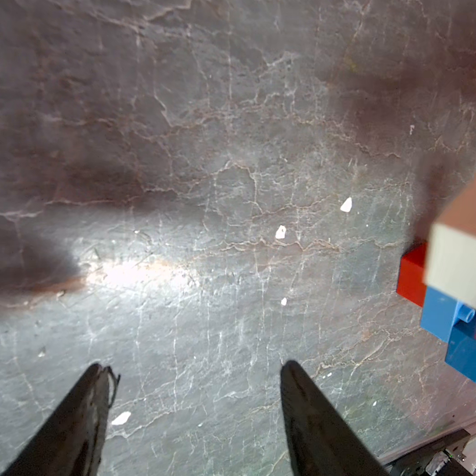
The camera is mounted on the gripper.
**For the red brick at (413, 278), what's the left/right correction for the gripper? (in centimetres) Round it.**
right by 16 cm

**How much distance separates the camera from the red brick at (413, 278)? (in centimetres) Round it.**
22 cm

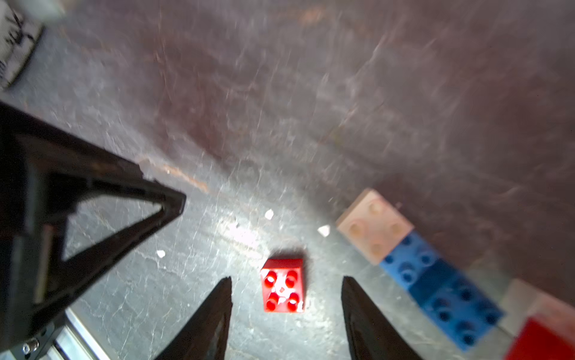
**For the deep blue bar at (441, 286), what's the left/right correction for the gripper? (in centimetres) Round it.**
right by 9 cm

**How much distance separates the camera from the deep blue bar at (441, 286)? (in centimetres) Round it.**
12 cm

